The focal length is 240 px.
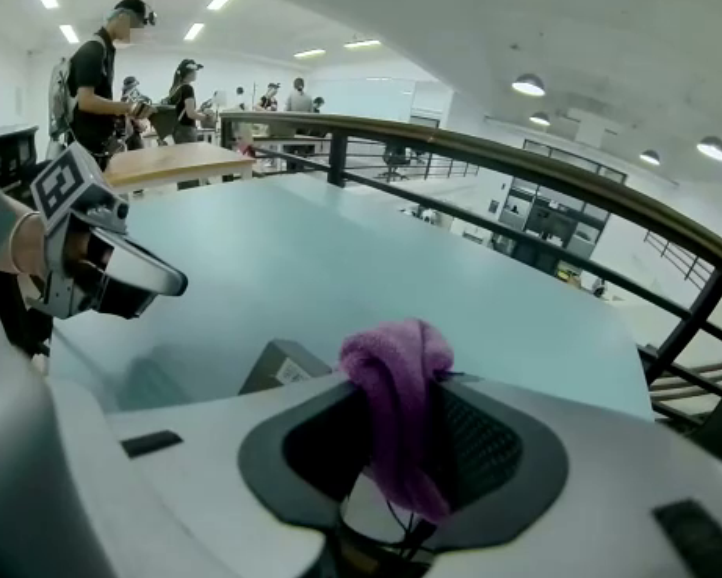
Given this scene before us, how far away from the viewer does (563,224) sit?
202.94 inches

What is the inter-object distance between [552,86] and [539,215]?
3698mm

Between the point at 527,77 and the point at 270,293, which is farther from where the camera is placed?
the point at 527,77

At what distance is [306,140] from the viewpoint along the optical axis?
2.63 meters

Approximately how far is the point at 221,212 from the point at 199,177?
0.77m

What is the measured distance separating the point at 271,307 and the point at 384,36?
364.3 cm

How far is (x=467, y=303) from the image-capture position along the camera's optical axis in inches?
15.03

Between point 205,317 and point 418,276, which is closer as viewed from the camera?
point 205,317

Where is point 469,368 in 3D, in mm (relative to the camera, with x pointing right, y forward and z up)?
(132, 276, -105)

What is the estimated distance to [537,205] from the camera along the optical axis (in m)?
5.44

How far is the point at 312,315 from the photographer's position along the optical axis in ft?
1.10

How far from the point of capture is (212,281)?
0.37m

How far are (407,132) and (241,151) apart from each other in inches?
55.80

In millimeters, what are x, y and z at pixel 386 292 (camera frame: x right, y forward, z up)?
(41, 392, -6)

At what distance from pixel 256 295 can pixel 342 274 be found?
0.14 meters

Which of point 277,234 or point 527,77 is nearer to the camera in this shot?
point 277,234

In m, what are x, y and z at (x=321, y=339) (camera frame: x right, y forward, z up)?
(-0.050, 0.306, -0.064)

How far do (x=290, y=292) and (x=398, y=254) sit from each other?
241 mm

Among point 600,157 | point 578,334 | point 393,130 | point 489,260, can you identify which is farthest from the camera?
point 600,157

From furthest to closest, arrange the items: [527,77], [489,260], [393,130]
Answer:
1. [527,77]
2. [393,130]
3. [489,260]

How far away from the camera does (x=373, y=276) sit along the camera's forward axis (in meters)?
0.42

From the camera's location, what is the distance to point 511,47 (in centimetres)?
223.4

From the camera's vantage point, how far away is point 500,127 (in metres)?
4.86
